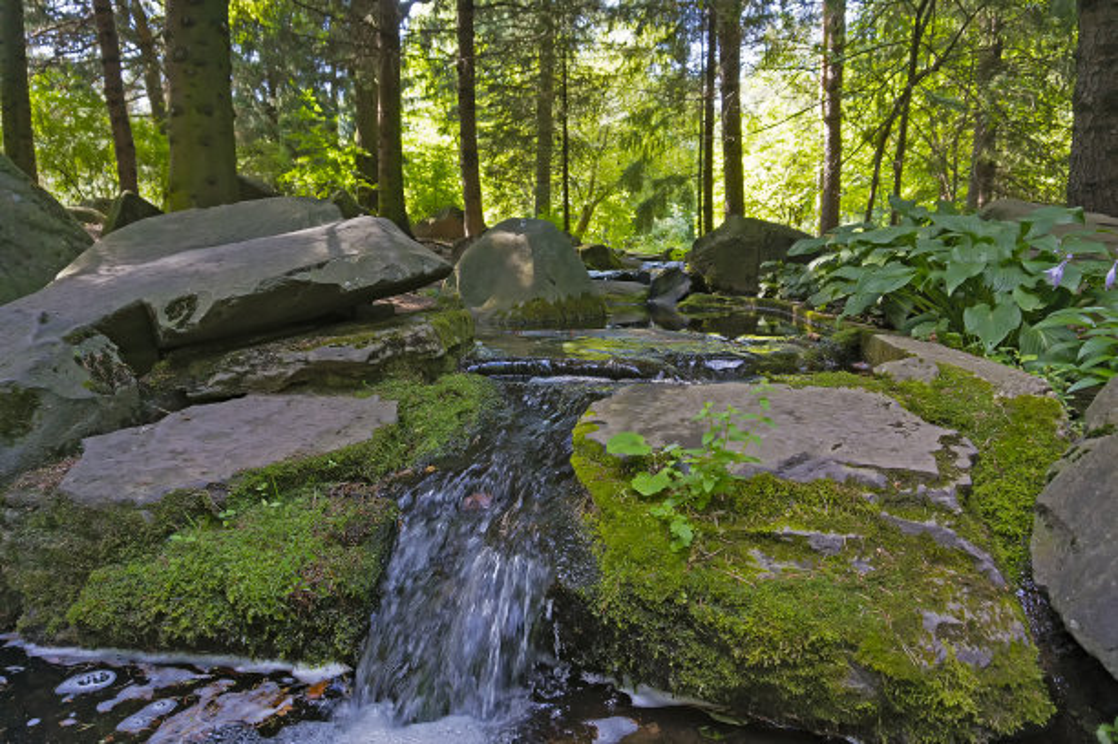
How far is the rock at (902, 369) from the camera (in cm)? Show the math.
Opposite edges: (872, 368), (939, 370)
Real size ≈ 39.6 cm
Apparent size = sqrt((939 - 872)^2 + (370 - 368)^2) = 67 px
Focal length ≈ 610 px
Distance = focal length * real size / apparent size = 610 * 39.6 / 67 = 360.5 cm
